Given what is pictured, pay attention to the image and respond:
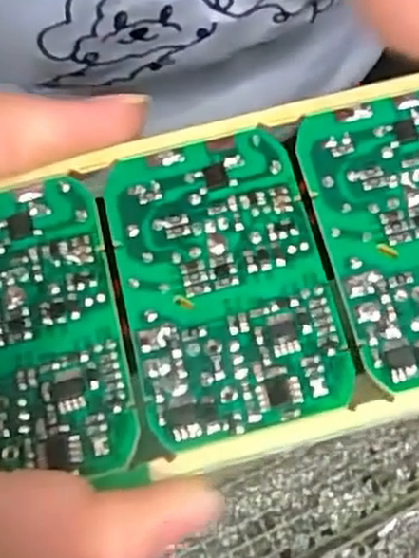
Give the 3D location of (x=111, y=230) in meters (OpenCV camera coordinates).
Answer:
(-0.019, -0.010, 0.151)

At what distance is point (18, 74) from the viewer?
298 millimetres

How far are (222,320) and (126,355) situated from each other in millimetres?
19

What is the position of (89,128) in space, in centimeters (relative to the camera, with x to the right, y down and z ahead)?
(-2.4, -3.0, 15.4)

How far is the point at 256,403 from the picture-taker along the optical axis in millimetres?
134

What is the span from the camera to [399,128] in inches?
5.98

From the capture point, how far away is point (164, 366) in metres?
0.139

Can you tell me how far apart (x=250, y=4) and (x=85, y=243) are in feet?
0.603

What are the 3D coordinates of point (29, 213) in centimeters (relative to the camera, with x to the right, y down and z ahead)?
(-3.6, -1.3, 15.4)

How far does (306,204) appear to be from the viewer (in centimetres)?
14.8

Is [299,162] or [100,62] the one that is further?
[100,62]

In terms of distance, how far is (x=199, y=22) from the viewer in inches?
11.71

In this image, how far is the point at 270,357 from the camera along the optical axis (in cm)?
13.7

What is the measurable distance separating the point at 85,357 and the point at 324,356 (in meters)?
0.044

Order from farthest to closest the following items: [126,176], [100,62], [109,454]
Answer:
[100,62] > [126,176] > [109,454]

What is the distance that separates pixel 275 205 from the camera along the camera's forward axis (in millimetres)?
148

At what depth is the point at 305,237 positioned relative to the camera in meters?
0.145

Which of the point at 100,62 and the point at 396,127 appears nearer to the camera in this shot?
the point at 396,127

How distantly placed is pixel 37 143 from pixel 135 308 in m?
0.039

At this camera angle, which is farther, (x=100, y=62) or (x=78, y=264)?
(x=100, y=62)

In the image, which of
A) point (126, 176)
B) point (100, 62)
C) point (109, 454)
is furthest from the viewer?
point (100, 62)

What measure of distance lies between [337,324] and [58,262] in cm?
5.6

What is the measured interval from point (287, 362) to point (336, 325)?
1.2 centimetres
